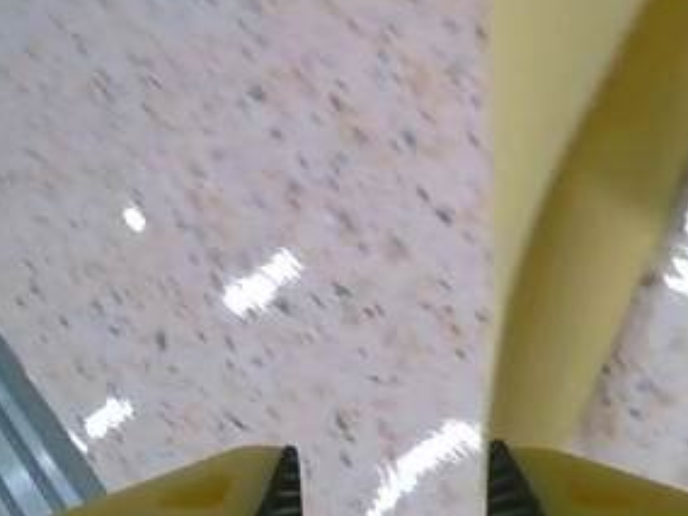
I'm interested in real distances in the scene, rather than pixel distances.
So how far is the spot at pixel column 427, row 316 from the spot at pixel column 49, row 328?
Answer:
145 mm.
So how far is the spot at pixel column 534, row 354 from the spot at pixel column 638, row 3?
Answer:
52 mm.
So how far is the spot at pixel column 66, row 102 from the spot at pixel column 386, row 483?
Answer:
117 mm.
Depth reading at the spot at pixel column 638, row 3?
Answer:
108 mm.
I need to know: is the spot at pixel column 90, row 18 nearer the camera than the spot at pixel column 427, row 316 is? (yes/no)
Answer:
No.
